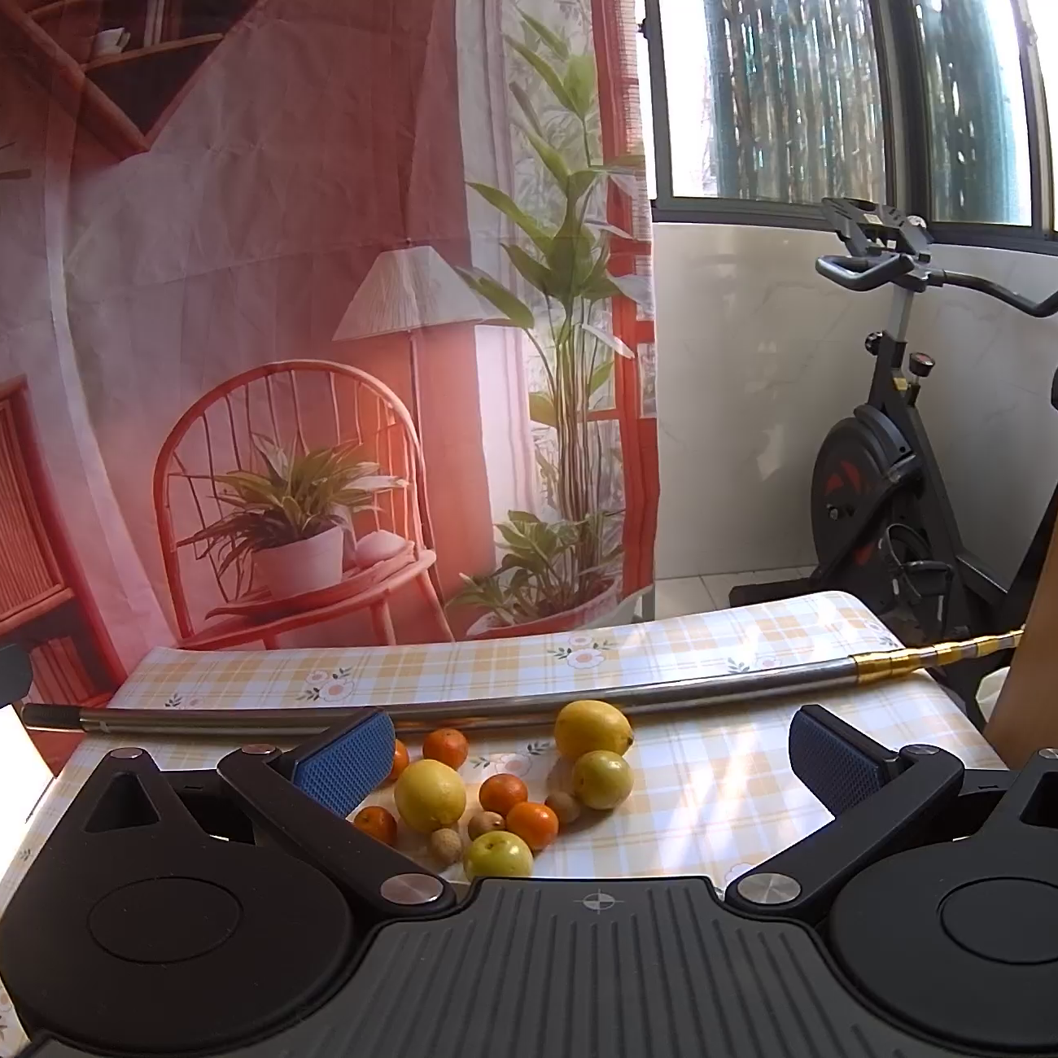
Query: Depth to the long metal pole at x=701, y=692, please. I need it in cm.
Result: I'd say 57.6 centimeters.
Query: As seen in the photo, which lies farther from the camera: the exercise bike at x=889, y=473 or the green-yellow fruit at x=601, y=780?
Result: The exercise bike is the more distant one.
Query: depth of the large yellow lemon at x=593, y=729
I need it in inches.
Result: 19.9 inches.
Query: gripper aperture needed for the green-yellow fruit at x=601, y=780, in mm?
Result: Maybe 50 millimeters.
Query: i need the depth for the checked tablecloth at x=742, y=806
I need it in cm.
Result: The checked tablecloth at x=742, y=806 sits about 47.0 centimeters away.
